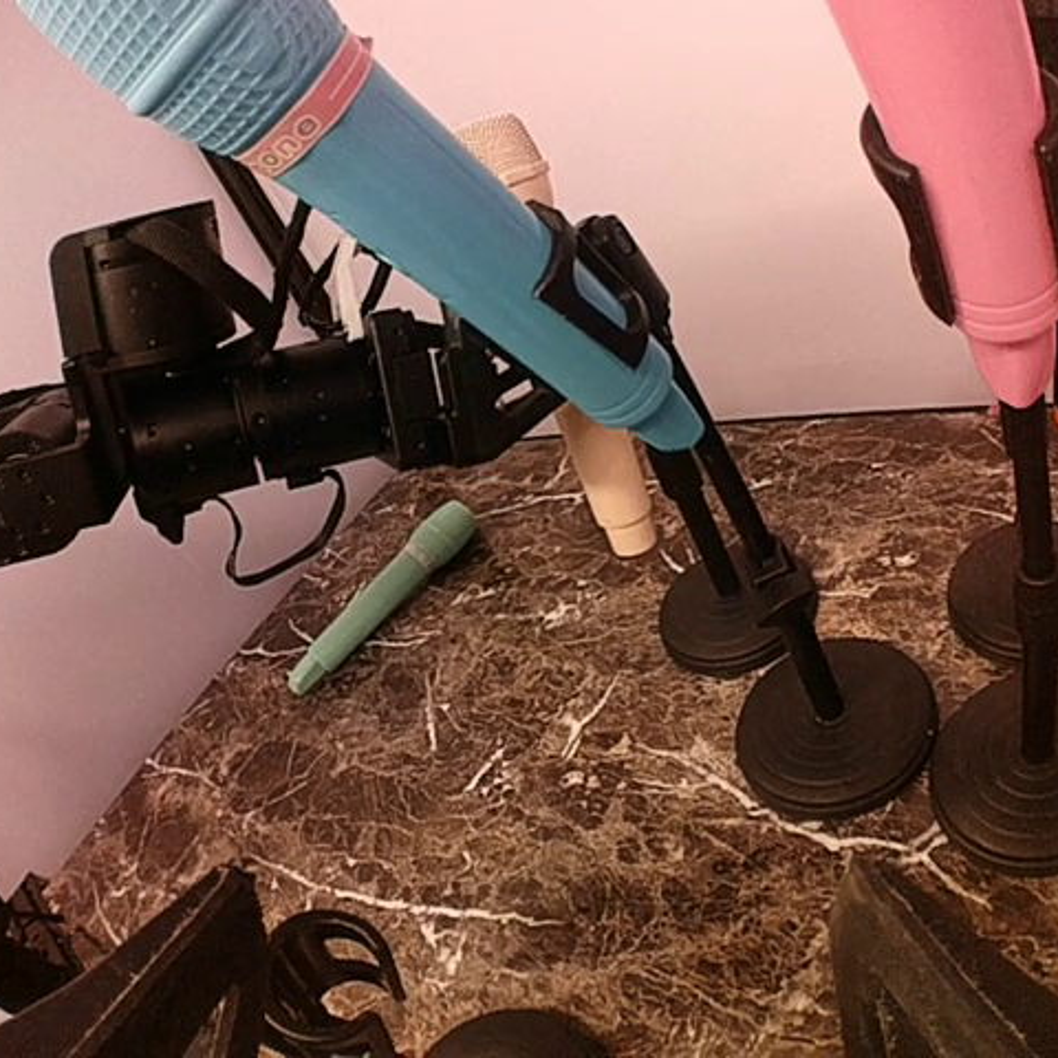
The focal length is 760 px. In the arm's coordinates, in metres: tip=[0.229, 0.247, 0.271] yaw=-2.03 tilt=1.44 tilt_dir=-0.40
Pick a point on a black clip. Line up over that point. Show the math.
Black clip: pixel (624, 340)
Where the gripper would land: below the picture
Offset right in the picture ~ 0.029 m
Offset up in the picture ~ 0.149 m
Picture right, in the arm's axes = (cos(yaw), sin(yaw)) = (cos(-2.03), sin(-2.03)) = (-0.443, -0.896)
Picture up, in the arm's axes = (-sin(yaw), cos(yaw)) = (0.896, -0.443)
Move = offset right * picture right + offset up * picture up = 0.029 * (-0.443, -0.896) + 0.149 * (0.896, -0.443) = (0.121, -0.092) m
New position = tip + move = (0.229, 0.247) + (0.121, -0.092) = (0.350, 0.155) m
Distance to move = sqrt(0.121**2 + (-0.092)**2) = 0.152 m
Lined up already (within 0.02 m)? 0.152 >= 0.02, so no
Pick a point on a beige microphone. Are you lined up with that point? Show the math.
Beige microphone: pixel (600, 452)
Where the gripper would land: below the picture
Offset right in the picture ~ -0.013 m
Offset up in the picture ~ 0.283 m
Picture right, in the arm's axes = (cos(yaw), sin(yaw)) = (cos(-2.03), sin(-2.03)) = (-0.443, -0.896)
Picture up, in the arm's axes = (-sin(yaw), cos(yaw)) = (0.896, -0.443)
Move = offset right * picture right + offset up * picture up = -0.013 * (-0.443, -0.896) + 0.283 * (0.896, -0.443) = (0.259, -0.114) m
New position = tip + move = (0.229, 0.247) + (0.259, -0.114) = (0.488, 0.133) m
Distance to move = sqrt(0.259**2 + (-0.114)**2) = 0.283 m
Lined up (within 0.02 m)? 0.283 >= 0.02, so no
